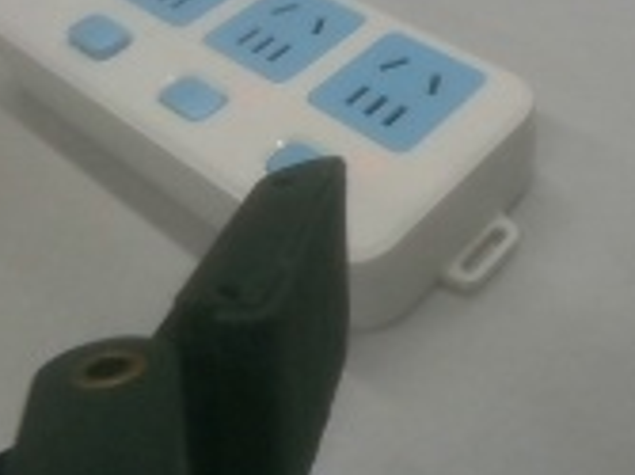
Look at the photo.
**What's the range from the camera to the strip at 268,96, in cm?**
Somewhere near 21.4 cm.

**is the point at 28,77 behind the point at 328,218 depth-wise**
Yes.

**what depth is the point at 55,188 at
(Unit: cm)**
Approximately 25.3 cm.

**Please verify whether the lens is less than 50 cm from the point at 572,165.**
Yes.

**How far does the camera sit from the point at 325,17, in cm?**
That's 23.0 cm.

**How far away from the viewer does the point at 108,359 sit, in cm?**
7.5 cm from the camera.

